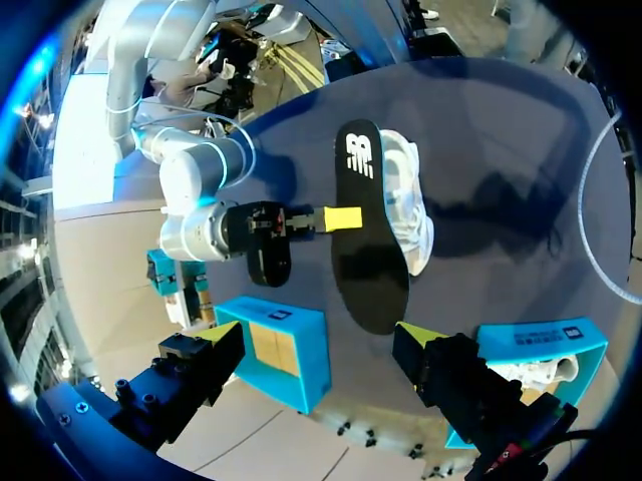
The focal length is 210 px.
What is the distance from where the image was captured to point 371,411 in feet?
4.58

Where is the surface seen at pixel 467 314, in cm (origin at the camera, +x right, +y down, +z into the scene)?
(32.7, 15.2, 36.7)

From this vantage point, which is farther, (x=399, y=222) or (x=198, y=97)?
(x=198, y=97)

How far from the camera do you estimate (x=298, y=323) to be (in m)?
0.51

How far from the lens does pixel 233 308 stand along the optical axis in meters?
0.63

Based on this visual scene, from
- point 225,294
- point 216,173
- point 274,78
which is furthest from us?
point 274,78

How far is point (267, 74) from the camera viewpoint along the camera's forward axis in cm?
154.5

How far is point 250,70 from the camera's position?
1.58m

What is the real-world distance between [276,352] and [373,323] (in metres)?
0.60

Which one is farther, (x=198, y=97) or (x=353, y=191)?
(x=198, y=97)

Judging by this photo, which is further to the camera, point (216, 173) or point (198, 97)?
point (198, 97)

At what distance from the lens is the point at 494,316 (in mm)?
330

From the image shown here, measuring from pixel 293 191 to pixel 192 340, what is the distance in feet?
1.78

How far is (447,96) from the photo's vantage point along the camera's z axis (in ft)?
1.05

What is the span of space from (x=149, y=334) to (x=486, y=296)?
9.227ft

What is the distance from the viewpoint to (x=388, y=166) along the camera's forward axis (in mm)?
396

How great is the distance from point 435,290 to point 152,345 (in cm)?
273.2

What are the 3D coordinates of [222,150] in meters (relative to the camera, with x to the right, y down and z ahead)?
(-0.179, -0.175, 0.335)

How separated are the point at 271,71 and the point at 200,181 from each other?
202.2 cm

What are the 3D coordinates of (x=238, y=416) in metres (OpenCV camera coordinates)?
(-0.826, 1.742, 1.518)

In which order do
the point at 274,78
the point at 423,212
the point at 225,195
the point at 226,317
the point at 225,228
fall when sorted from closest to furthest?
the point at 225,228 → the point at 423,212 → the point at 226,317 → the point at 225,195 → the point at 274,78

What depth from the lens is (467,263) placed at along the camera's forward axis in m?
0.36

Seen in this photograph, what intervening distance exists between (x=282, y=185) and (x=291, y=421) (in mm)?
2255
